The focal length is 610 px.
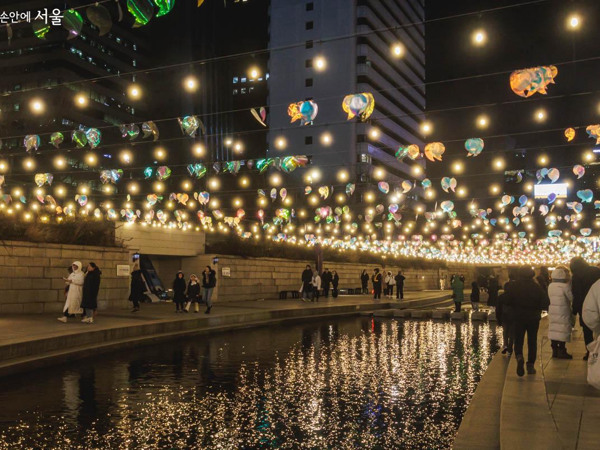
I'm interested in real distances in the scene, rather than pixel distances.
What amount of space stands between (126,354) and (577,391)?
9.11 meters

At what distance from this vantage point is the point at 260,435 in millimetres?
6428

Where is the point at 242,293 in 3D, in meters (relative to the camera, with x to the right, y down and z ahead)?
(-3.04, 3.61, 31.87)

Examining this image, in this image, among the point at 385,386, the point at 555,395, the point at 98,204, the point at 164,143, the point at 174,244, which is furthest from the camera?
the point at 164,143

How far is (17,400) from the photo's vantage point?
8.24 metres

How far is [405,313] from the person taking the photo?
2591 cm

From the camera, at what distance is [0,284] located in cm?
1798

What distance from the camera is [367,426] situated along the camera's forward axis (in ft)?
22.6

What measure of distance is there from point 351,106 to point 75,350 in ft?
27.6

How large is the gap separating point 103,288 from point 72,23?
13.5 m

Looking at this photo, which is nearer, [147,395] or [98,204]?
[147,395]

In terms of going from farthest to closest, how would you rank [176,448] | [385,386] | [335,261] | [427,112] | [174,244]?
[335,261] > [174,244] > [427,112] > [385,386] > [176,448]

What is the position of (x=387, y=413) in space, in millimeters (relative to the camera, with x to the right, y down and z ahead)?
(1087, 2332, 7556)

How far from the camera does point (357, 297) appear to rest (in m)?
39.0

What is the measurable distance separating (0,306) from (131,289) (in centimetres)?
424

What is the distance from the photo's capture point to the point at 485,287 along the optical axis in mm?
56943

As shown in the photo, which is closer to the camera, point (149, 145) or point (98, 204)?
point (98, 204)

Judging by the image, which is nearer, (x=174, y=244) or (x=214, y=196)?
(x=174, y=244)

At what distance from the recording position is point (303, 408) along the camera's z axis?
776cm

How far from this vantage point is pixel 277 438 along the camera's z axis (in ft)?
20.7

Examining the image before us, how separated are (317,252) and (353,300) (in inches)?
292

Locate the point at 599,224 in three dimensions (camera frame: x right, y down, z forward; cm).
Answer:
(2795, -8, 5713)

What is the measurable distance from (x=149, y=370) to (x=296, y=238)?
106 ft
